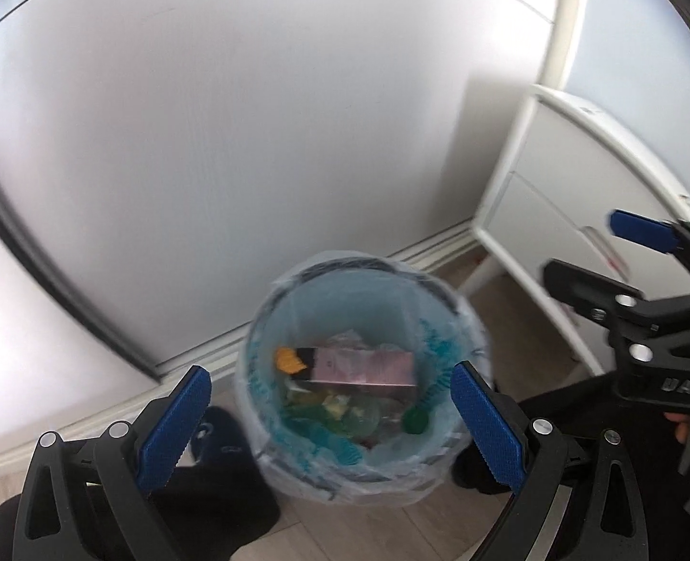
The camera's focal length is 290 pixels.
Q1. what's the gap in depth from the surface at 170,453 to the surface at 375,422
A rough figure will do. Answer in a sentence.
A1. It's 321 millimetres deeper.

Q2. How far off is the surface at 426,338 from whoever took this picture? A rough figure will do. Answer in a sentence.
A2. The camera is 379 millimetres from the surface at 426,338.

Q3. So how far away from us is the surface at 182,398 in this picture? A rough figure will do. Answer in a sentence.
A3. It's about 78 millimetres away.

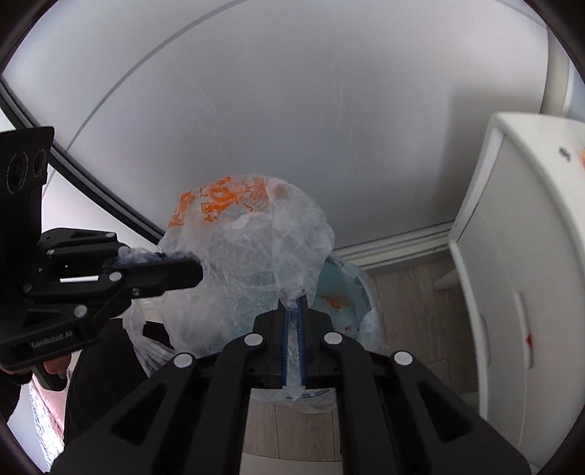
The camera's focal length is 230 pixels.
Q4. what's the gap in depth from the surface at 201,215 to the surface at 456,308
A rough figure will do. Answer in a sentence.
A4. It's 317 millimetres deeper.

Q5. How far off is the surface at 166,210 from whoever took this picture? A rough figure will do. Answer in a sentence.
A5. The camera is 413 millimetres from the surface at 166,210.

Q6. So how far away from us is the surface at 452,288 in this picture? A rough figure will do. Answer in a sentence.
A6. It's about 475 millimetres away.

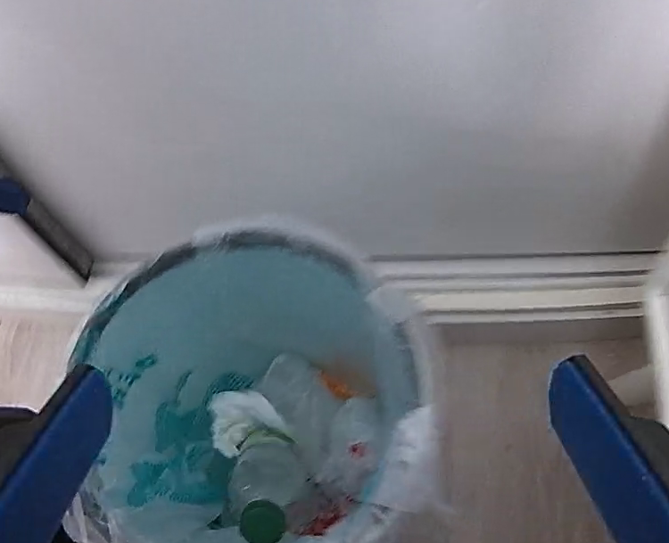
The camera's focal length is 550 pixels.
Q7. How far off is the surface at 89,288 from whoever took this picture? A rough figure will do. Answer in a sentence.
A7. The camera is 620 millimetres from the surface at 89,288.

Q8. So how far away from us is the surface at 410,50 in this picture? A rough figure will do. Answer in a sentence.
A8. It's about 331 millimetres away.

